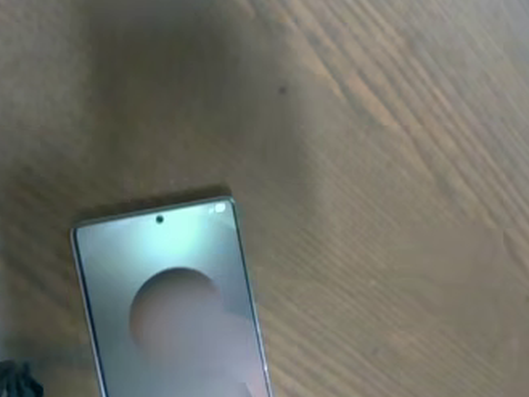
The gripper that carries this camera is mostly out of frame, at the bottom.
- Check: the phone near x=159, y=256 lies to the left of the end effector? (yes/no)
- Yes
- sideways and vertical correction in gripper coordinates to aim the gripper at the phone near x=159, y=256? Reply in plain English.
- The sideways and vertical offset from the gripper's axis to the phone near x=159, y=256 is 64 mm to the left and 52 mm down.
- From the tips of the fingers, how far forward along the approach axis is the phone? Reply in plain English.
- The forward offset of the phone from the gripper's fingertips along the tool axis is 134 mm.
